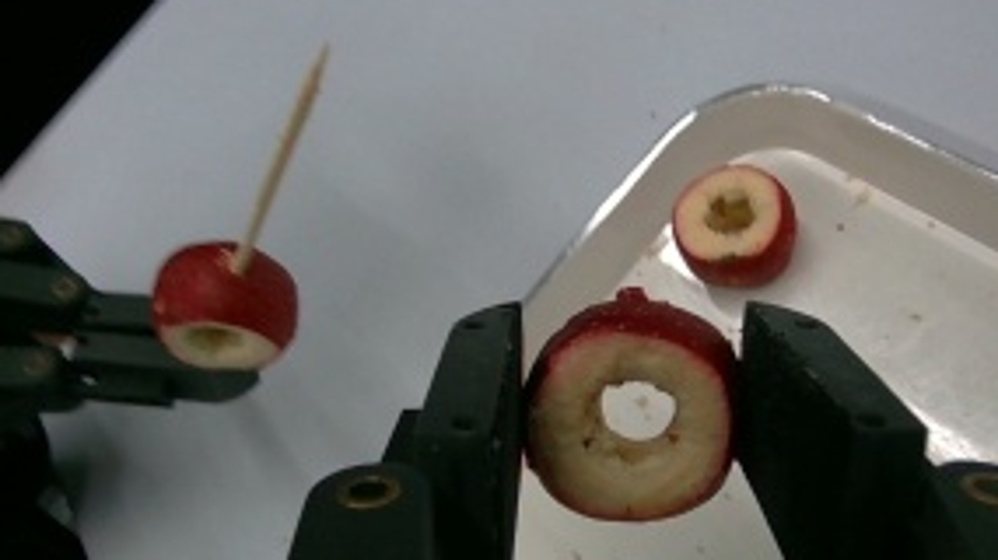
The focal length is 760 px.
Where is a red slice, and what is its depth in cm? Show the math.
Location: (625, 481)
Edge pixels: (530, 404), (730, 404)
Span in the image = 730 - 530 = 200 px
Physical span: about 2.2 cm
Distance = focal length * physical span / span in the image = 760 * 2.2 / 200 = 8.4 cm
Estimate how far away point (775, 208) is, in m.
0.175
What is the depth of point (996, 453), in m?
0.153
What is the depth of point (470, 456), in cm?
7.0
